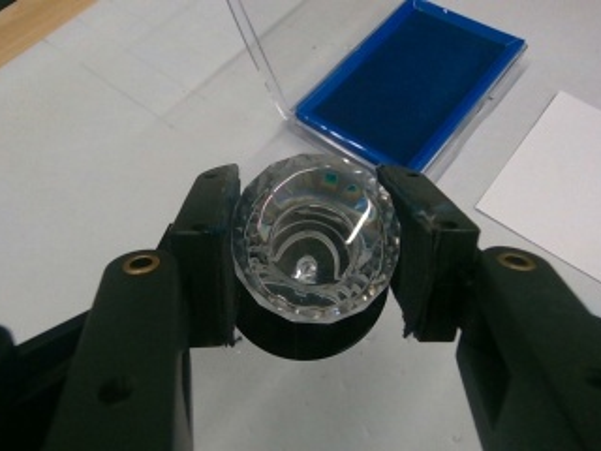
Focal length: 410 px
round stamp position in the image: (316, 243)
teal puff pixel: Not in the image
